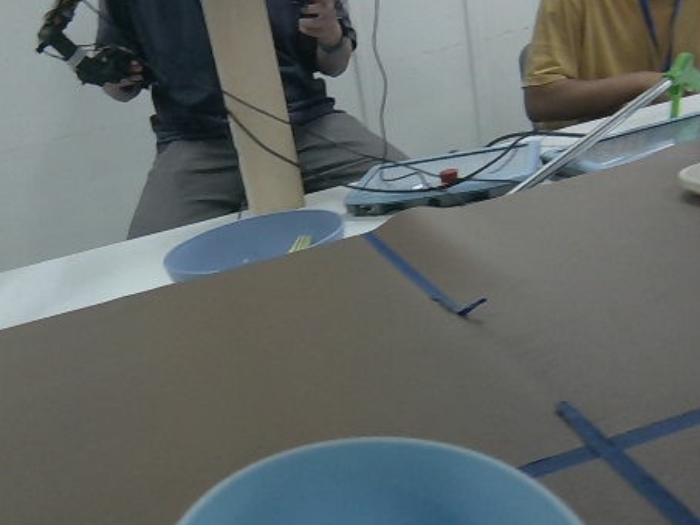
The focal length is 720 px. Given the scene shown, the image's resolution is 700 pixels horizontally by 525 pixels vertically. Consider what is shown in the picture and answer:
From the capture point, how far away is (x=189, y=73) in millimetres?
1557

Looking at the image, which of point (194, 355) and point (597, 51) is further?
point (597, 51)

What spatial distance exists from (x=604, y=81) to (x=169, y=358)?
1488 millimetres

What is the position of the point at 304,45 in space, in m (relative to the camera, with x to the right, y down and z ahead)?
(-0.101, -0.477, 1.605)

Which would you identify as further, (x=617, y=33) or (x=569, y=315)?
(x=617, y=33)

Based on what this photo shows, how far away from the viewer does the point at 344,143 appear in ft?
5.067

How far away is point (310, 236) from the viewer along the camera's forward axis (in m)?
0.830

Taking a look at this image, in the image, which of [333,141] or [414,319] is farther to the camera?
[333,141]

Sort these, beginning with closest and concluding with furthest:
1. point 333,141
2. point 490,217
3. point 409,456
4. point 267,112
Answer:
point 409,456 < point 490,217 < point 267,112 < point 333,141

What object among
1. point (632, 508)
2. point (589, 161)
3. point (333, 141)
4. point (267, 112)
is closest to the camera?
point (632, 508)

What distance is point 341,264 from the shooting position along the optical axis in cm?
61.3

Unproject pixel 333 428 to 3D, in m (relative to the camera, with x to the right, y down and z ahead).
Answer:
(-0.008, 0.086, 0.371)

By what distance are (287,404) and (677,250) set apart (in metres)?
0.292

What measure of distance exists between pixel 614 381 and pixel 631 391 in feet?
0.038

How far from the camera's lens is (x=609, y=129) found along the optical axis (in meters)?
1.123

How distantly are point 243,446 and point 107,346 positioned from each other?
8.60 inches

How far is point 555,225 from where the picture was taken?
0.601 metres

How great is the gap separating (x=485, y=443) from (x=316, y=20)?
4.317ft

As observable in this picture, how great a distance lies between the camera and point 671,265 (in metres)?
0.480

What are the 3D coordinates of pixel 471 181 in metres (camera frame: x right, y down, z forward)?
(0.179, -0.119, 1.080)

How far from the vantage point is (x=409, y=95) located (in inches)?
102.78

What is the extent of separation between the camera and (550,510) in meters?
0.183

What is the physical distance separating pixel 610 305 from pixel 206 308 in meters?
0.304
